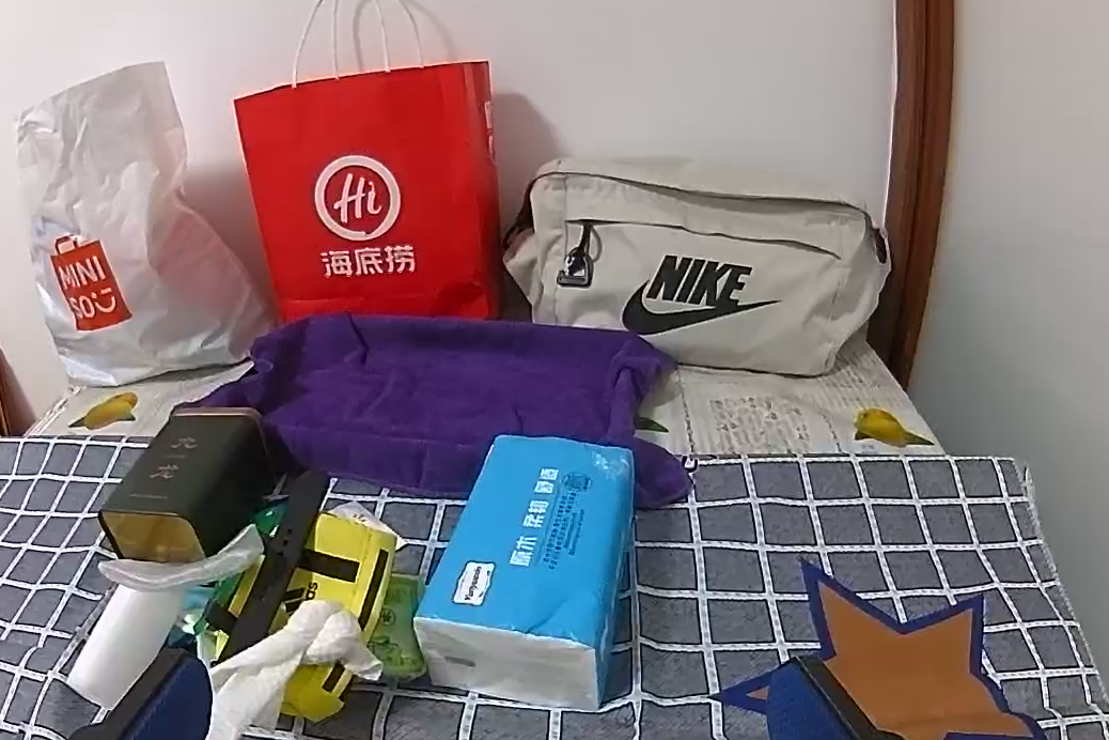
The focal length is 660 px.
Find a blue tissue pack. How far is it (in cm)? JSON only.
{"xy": [519, 601], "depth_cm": 30.1}
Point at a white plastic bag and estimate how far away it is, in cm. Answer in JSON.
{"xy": [140, 288], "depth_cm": 55.3}
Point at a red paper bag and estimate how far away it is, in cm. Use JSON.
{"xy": [371, 171], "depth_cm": 55.7}
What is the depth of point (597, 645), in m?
0.287
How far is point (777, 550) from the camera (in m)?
0.389
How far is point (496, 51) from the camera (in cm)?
59.3
